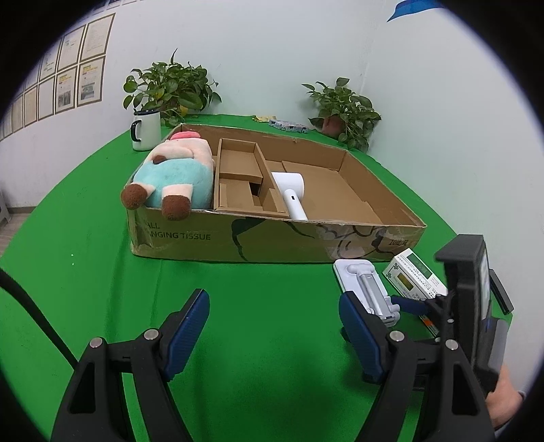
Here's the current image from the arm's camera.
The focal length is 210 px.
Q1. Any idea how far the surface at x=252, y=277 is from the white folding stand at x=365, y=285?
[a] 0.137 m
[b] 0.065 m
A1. a

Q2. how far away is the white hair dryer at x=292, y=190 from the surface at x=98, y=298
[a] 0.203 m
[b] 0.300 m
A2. b

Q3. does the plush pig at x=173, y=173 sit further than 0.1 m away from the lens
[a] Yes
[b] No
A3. a

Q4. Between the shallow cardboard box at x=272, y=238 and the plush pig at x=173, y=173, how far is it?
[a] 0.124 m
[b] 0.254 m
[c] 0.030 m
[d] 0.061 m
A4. a

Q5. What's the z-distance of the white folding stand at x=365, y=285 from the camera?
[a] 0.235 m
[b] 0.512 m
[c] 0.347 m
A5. a

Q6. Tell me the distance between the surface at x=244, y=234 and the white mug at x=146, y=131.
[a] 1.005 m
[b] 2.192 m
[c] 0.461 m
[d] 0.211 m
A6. c

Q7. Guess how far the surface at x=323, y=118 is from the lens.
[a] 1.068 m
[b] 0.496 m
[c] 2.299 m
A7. a

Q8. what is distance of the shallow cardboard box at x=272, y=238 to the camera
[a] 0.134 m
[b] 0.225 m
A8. b

